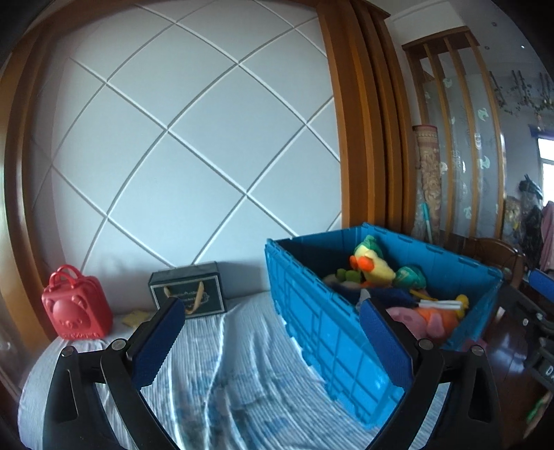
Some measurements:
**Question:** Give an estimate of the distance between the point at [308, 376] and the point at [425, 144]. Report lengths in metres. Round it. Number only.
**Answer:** 1.37

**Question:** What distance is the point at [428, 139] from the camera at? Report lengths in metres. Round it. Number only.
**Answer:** 0.97

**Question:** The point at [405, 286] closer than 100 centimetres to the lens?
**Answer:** yes

